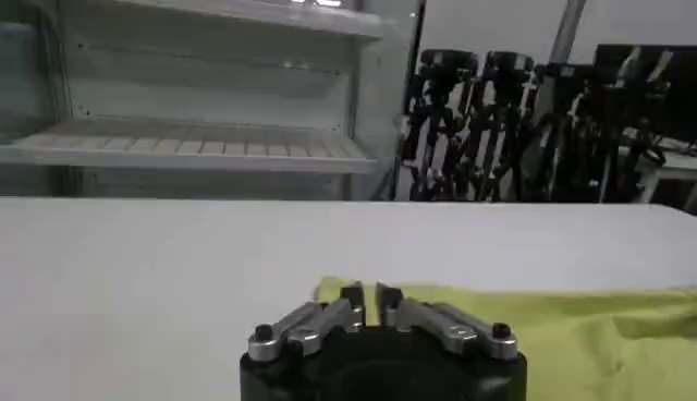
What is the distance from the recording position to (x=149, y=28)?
1080 mm

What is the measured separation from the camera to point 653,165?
131.8cm

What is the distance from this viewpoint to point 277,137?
115.0cm

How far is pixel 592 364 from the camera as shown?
28.5 centimetres

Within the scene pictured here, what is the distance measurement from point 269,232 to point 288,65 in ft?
3.046

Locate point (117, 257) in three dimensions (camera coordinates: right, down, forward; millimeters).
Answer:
(-231, 52, 354)

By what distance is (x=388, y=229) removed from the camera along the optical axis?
0.485 m

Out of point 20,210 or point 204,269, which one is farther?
point 20,210

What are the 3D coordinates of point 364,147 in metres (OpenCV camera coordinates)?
(0.046, -0.181, 1.137)

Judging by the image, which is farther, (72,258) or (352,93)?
(352,93)

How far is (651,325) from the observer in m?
0.335

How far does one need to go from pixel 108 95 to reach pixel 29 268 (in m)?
0.998

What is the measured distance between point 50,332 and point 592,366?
413 mm

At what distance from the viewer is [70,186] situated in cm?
114.4

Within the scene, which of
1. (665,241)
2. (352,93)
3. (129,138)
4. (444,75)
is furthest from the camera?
(352,93)

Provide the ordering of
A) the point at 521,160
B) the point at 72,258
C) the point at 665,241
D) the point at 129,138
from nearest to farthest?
the point at 72,258
the point at 665,241
the point at 129,138
the point at 521,160

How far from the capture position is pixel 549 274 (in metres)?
0.422

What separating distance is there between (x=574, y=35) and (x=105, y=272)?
2074 mm

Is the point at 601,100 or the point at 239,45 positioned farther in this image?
the point at 601,100

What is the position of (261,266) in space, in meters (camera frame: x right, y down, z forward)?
(-0.090, 0.063, 0.371)

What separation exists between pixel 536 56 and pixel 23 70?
1.945 m

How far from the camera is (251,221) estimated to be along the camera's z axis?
0.461 metres

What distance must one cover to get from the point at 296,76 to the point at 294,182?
0.372m
